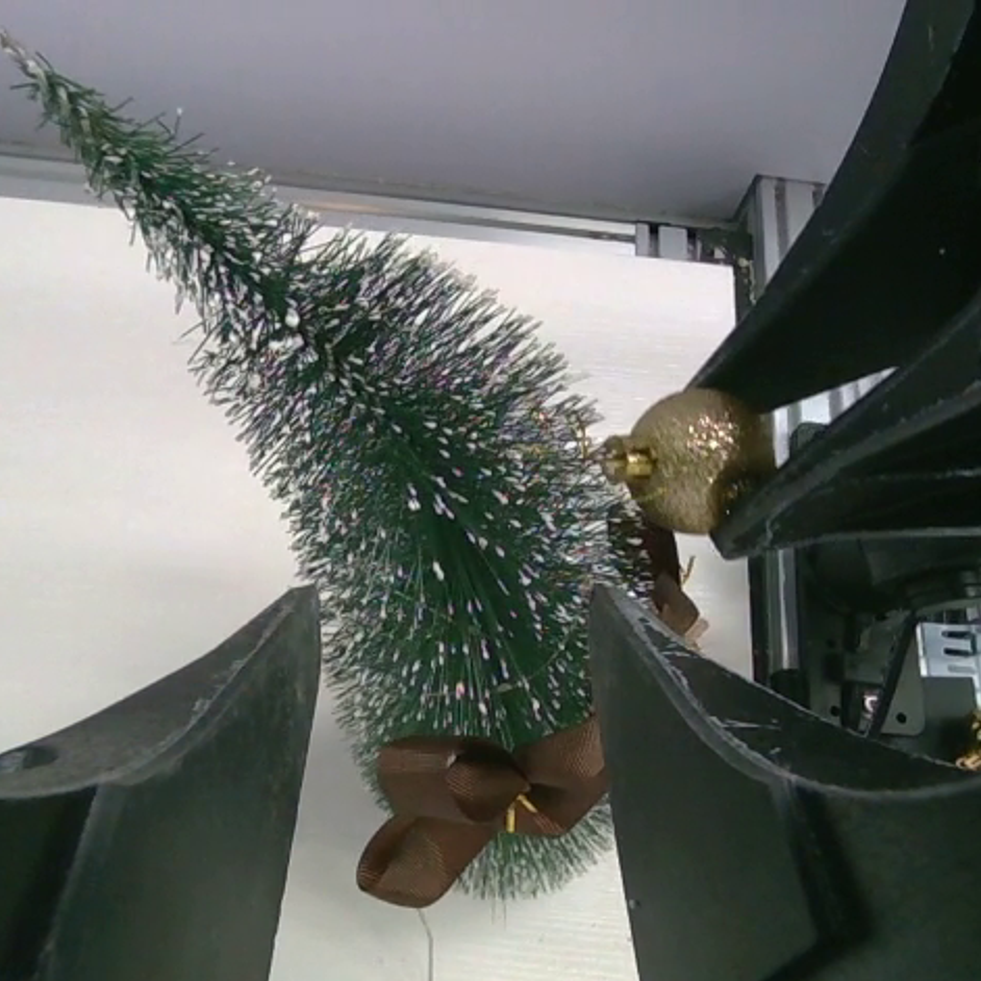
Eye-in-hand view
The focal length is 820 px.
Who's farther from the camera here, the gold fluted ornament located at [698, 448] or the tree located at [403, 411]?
the gold fluted ornament

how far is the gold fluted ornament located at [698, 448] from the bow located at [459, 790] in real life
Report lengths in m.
approx. 0.101 m

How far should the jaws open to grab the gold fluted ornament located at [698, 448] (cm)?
approx. 3.5 cm

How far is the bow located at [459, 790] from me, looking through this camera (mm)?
approx. 198 mm

